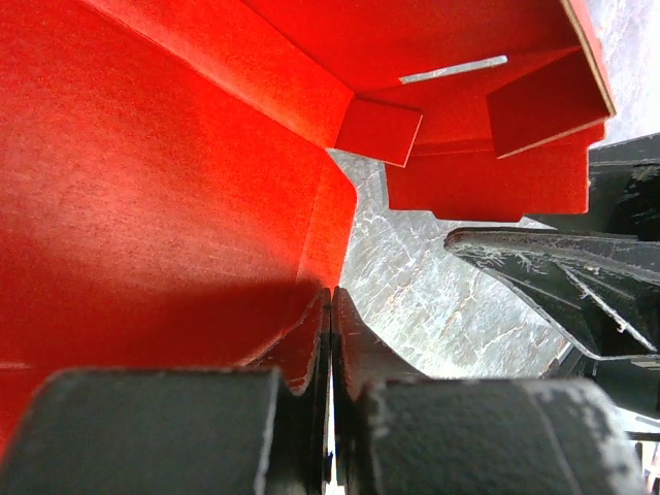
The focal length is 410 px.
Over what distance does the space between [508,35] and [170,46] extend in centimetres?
8.5

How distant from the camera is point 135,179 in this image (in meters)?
0.102

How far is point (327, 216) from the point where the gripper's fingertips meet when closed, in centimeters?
3.2

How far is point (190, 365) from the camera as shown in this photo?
4.52 inches

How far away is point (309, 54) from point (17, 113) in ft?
0.264

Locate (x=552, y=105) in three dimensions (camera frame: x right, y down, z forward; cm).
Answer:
(5.4, -3.6, 10.1)

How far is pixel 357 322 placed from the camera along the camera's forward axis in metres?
0.111

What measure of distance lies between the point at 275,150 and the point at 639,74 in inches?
21.52

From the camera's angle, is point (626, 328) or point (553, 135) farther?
point (626, 328)

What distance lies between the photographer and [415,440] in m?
0.030

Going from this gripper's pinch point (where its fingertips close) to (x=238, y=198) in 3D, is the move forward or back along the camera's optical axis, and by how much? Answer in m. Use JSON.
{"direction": "back", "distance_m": 0.026}

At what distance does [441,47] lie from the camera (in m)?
0.108

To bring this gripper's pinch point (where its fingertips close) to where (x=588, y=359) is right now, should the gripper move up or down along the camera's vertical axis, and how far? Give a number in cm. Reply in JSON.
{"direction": "down", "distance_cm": 8.7}

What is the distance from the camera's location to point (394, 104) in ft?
0.463

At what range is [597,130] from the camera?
0.366ft

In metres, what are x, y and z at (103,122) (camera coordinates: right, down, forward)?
(-0.055, -0.030, 0.095)

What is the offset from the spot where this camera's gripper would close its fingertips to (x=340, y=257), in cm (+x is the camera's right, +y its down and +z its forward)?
(0.4, -1.6, 0.9)

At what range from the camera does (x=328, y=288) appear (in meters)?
0.151

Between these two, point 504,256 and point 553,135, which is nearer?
point 553,135

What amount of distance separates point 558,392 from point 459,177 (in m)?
0.121

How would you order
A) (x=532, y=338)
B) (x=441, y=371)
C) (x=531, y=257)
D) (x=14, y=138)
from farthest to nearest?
(x=532, y=338) → (x=441, y=371) → (x=531, y=257) → (x=14, y=138)

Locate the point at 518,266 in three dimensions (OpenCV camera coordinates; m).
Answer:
(0.064, 0.006, 0.142)

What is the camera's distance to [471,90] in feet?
0.395

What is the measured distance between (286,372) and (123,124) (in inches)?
2.83

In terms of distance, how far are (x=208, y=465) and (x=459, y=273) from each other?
212mm

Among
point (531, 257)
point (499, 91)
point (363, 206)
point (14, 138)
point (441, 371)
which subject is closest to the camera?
point (14, 138)

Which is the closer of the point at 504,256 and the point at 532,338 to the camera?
the point at 504,256
